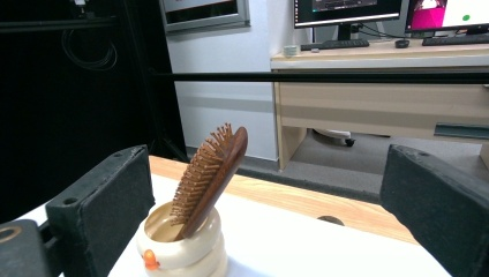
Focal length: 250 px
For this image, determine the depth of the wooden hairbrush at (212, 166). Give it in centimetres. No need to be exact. 23cm
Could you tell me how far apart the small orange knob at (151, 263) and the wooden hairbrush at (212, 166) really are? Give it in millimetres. 130mm
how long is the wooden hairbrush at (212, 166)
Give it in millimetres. 112mm
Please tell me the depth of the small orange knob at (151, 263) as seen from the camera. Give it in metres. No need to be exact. 0.26m
